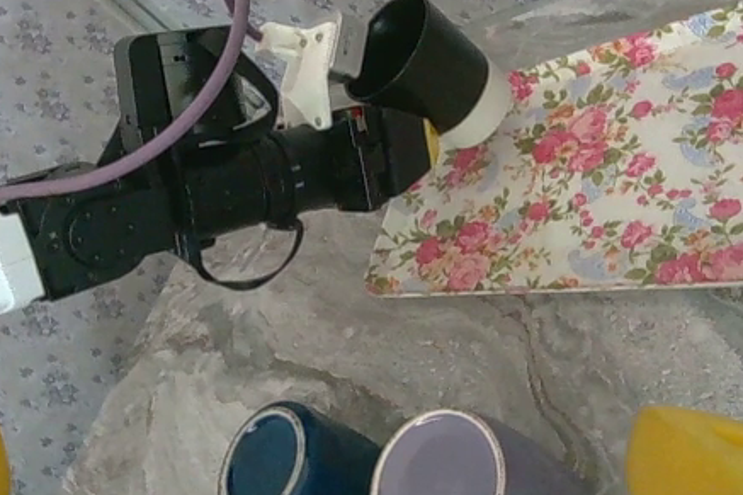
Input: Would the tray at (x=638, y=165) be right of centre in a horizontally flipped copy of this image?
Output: No
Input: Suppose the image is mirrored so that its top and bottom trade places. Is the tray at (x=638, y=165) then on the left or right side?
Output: Right
